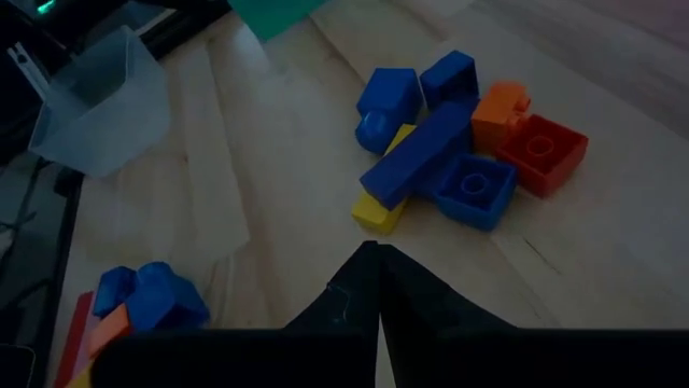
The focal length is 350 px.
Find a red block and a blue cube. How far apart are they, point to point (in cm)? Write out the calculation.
Red block: at (544, 150), depth ~ 18.7 cm
Blue cube: at (448, 80), depth ~ 22.5 cm
Difference in the image plane ~ 6.4 cm
Depth difference = 22.5 - 18.7 = 3.8 cm
Distance = sqrt(difference in the image plane**2 + depth difference**2) = sqrt(6.4**2 + 3.8**2) = 7.4 cm
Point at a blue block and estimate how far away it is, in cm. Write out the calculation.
Pixel: (477, 189)
Edge pixels: (447, 178), (509, 203)
Apparent size = sqrt((509 - 447)**2 + (203 - 178)**2) = 67 px
Real size ~ 3.5 cm
Distance = focal length * real size / apparent size = 350 * 3.5 / 67 = 18.3 cm
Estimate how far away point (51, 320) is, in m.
0.301
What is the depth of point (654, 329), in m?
0.148
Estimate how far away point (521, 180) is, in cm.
19.1
